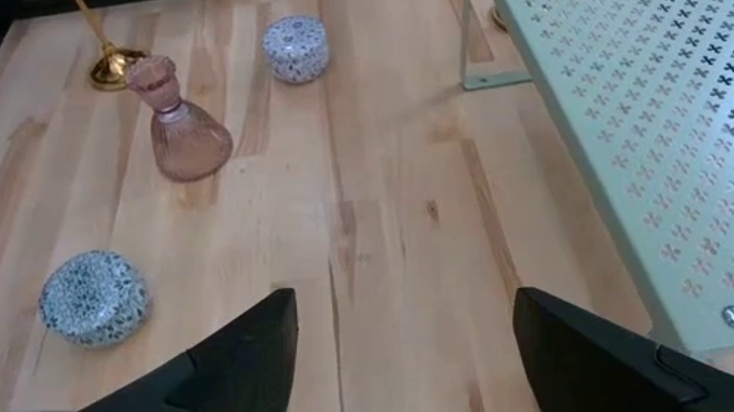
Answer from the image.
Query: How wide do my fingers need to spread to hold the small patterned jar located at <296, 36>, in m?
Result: 0.057
